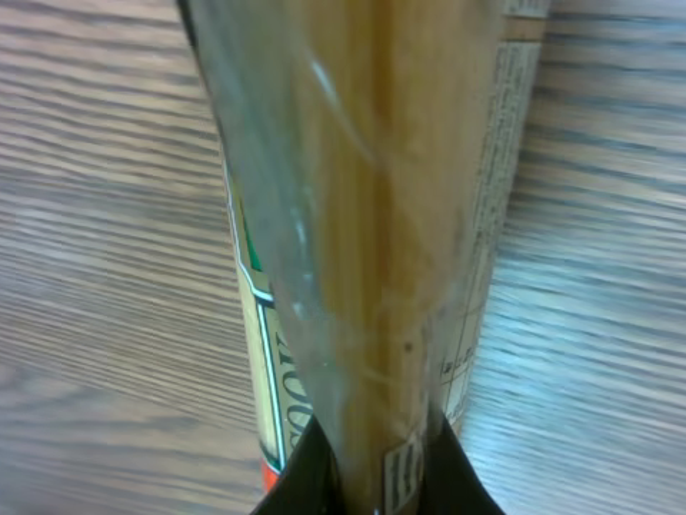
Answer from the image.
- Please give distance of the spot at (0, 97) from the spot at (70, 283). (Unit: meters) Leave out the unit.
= 0.060
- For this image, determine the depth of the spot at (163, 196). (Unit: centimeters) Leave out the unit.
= 13.3
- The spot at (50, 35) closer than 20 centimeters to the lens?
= Yes
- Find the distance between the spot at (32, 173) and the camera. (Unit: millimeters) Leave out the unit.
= 146
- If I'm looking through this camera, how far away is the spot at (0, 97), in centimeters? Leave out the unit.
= 13.7
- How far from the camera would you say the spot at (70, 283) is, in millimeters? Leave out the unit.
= 164
